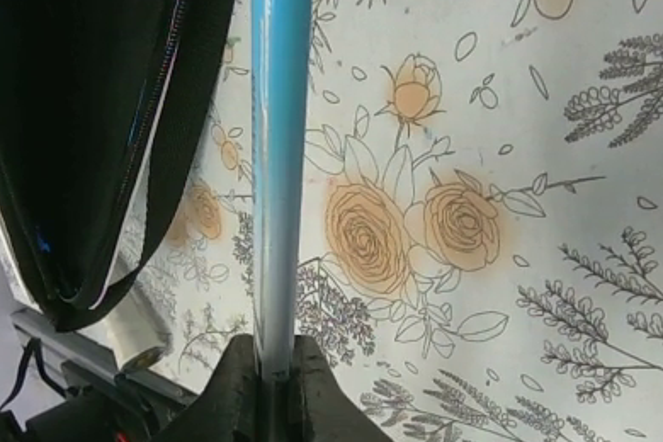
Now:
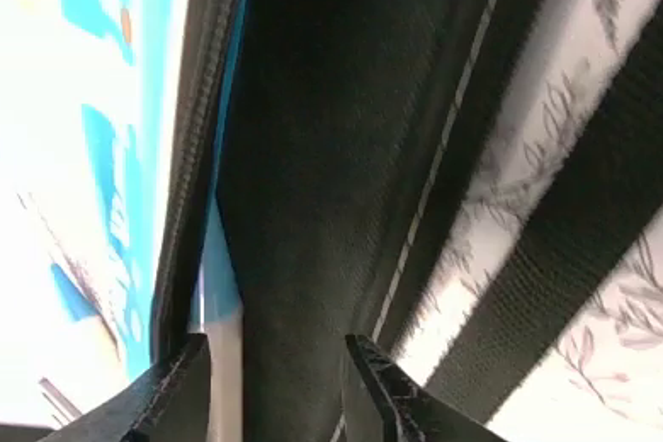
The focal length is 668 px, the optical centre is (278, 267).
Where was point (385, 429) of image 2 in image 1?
on the gripper
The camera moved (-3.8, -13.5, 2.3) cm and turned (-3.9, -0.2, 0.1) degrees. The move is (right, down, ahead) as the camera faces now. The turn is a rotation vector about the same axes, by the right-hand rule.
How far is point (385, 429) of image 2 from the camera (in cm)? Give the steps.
Same point in image 1: it moves with the camera, so can't triangulate
Depth ≈ 9.3 cm
